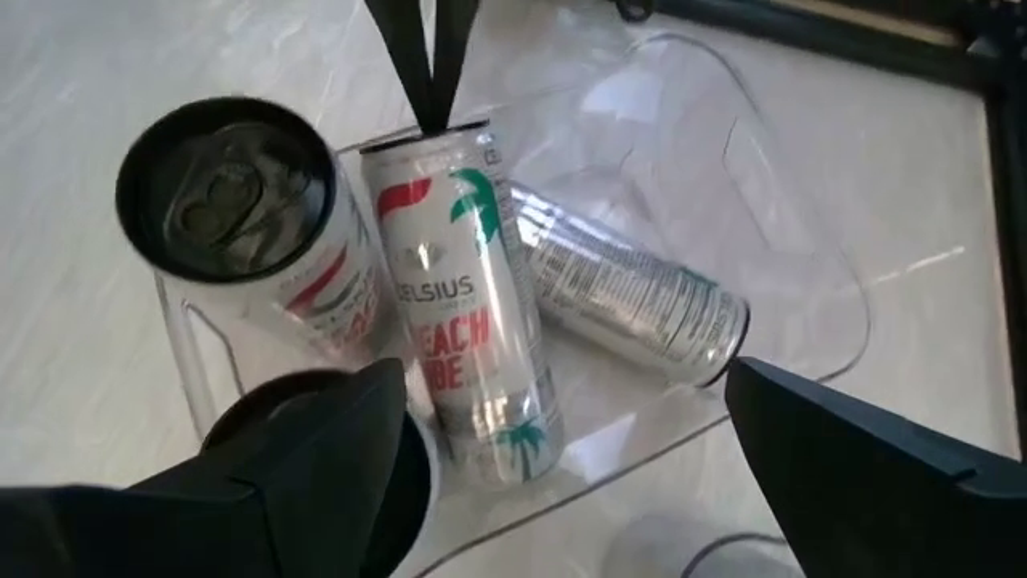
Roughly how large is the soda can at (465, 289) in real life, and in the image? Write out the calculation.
Actual size ≈ 15.7 cm
Edge pixels: (424, 136), (517, 482)
Apparent size = √((517 - 424)² + (482 - 136)²) = 358 px
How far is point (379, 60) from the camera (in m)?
0.340
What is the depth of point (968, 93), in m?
0.403
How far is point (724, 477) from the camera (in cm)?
30.2
